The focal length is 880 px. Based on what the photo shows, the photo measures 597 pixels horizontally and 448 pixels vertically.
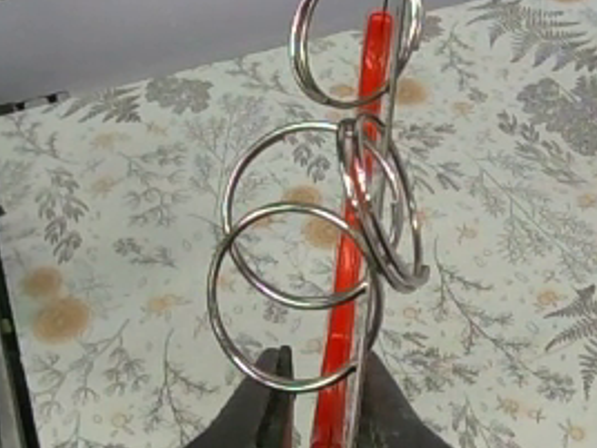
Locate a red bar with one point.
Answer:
(373, 70)

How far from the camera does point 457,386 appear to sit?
54.2cm

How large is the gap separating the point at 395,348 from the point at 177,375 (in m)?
0.142

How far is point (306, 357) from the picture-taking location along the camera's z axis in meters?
0.564

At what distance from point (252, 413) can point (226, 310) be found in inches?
19.26

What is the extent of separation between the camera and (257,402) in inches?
4.52

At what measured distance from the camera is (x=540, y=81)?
2.522ft

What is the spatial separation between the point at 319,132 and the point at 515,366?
271 mm

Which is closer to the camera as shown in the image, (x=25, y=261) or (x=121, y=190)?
(x=25, y=261)

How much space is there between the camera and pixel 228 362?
564 mm

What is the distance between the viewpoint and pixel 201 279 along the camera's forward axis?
2.026 feet

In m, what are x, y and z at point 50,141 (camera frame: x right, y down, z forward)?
(-0.207, -0.068, 0.737)

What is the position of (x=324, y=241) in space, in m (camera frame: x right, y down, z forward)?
(0.019, 0.013, 0.637)

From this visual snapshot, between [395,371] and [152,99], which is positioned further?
[152,99]

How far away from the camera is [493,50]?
80.6cm

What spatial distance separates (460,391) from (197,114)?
346mm

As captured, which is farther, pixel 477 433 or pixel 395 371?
pixel 395 371

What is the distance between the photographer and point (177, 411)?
1.767 ft
